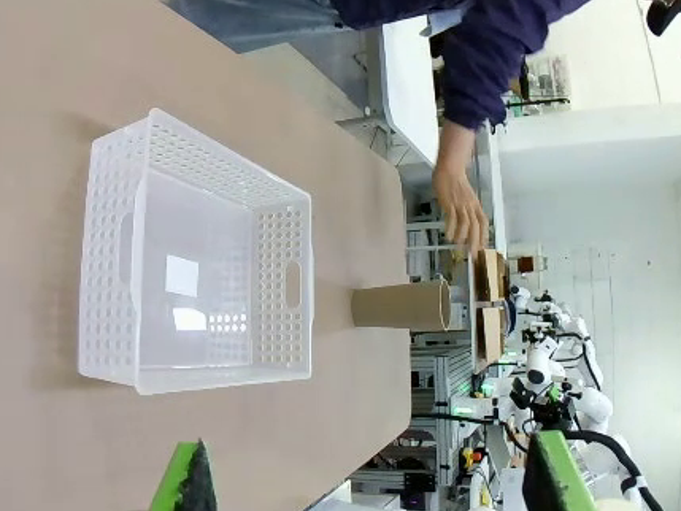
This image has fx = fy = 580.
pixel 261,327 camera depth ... 77.7 cm
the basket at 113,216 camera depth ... 47.4 cm
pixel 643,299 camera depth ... 442.1 cm
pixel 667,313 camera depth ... 435.2 cm
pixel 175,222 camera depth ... 63.0 cm
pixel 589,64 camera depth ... 392.7 cm
